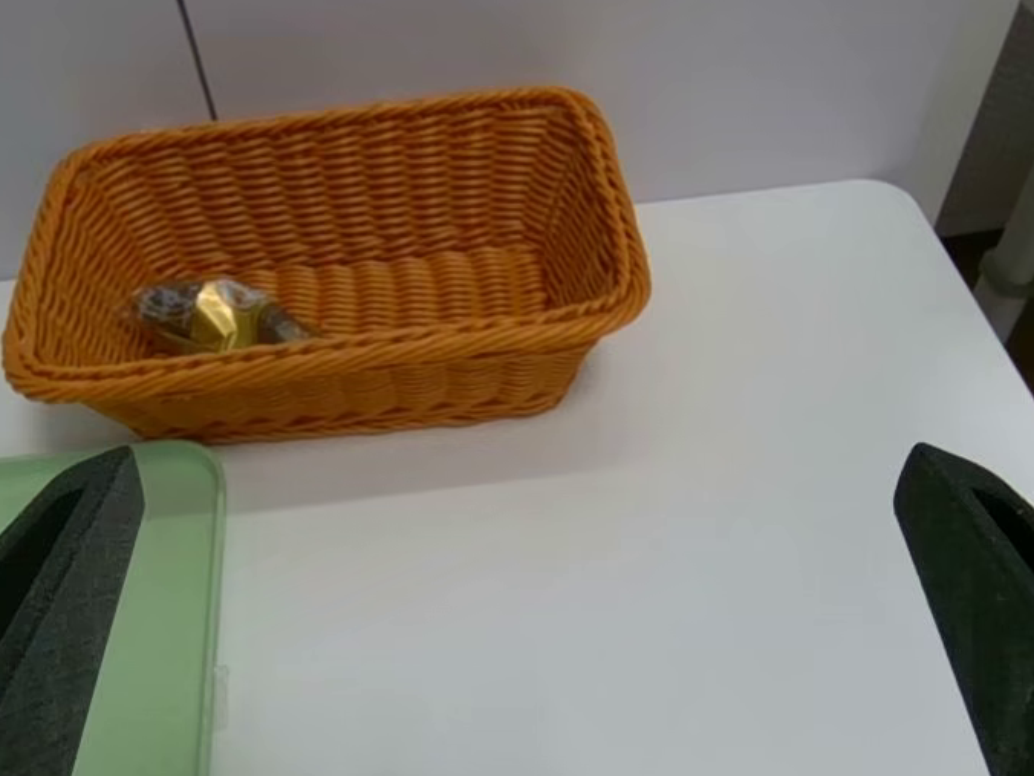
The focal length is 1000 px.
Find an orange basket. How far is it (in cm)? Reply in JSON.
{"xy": [425, 218], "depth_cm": 56.6}
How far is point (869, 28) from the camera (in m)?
0.523
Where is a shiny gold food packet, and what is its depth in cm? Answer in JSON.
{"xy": [214, 317], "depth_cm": 51.4}
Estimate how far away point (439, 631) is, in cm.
43.7
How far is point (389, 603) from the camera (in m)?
0.448
